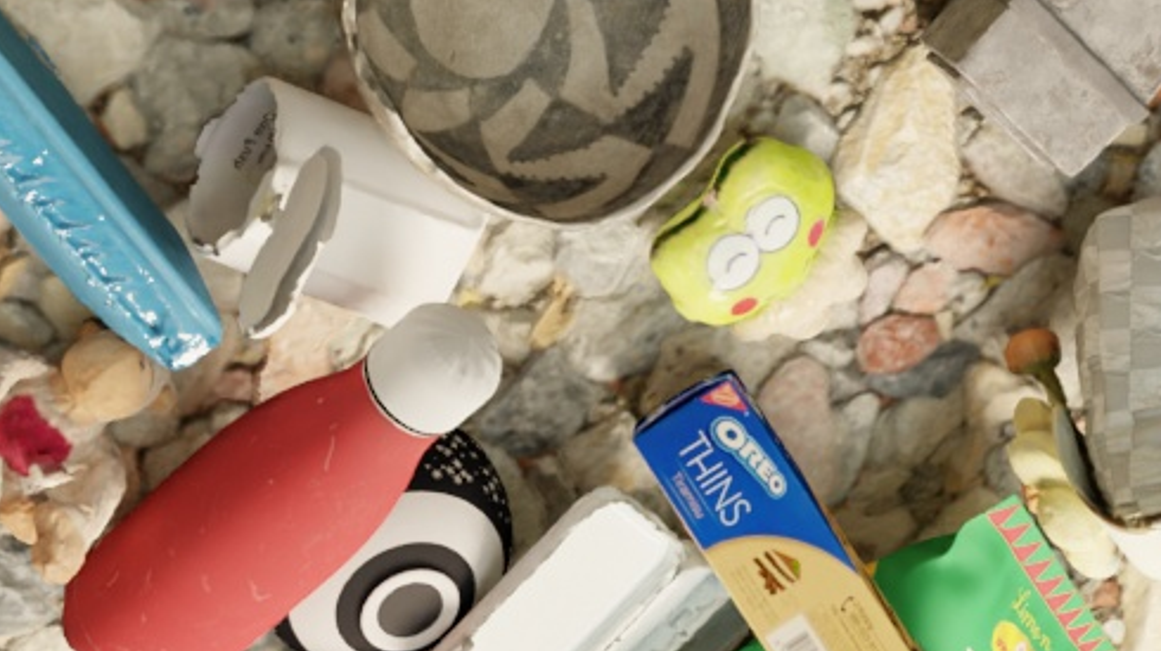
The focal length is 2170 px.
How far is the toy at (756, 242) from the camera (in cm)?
96.4
